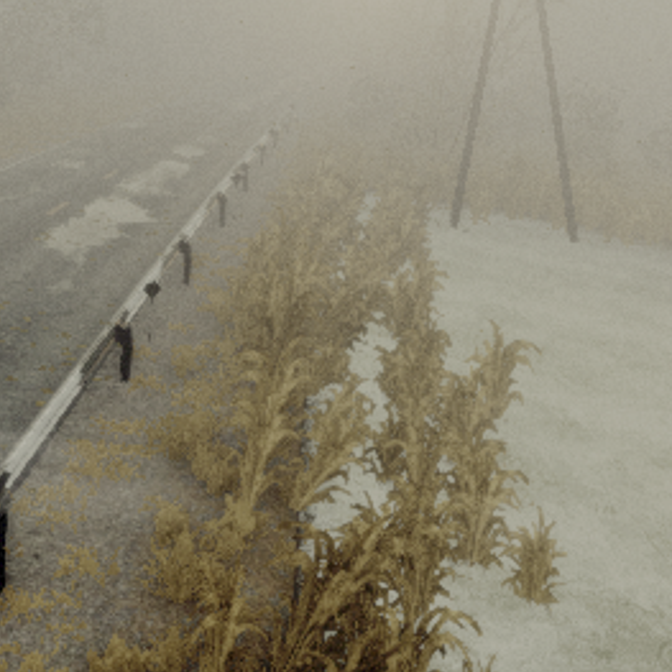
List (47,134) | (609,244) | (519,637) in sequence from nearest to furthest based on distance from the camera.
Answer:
(519,637) < (609,244) < (47,134)

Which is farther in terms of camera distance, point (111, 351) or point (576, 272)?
point (576, 272)

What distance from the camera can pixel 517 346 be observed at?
14.0 meters

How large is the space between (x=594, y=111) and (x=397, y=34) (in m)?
15.7

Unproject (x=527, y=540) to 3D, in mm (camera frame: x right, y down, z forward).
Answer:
(2079, 2142, 10165)

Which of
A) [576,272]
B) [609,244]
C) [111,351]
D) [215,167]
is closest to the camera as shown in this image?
[111,351]

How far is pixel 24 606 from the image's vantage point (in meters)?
8.65

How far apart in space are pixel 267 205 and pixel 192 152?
306 inches

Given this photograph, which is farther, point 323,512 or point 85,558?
point 323,512

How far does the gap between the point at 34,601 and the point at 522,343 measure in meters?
8.37

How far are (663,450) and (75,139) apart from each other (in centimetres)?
2593

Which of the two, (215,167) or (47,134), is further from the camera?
(47,134)

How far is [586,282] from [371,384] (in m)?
9.86

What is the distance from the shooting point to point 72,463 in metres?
10.9

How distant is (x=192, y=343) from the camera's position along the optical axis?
15.2 m

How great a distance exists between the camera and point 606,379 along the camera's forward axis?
17.5 m

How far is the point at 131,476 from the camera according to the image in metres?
11.1

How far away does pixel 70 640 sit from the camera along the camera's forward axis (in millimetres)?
8453

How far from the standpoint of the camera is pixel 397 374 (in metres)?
13.6

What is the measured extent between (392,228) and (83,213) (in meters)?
8.33

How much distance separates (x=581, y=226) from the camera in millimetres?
28885

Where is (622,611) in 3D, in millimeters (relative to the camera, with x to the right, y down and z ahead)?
(3320, 3095, 11098)
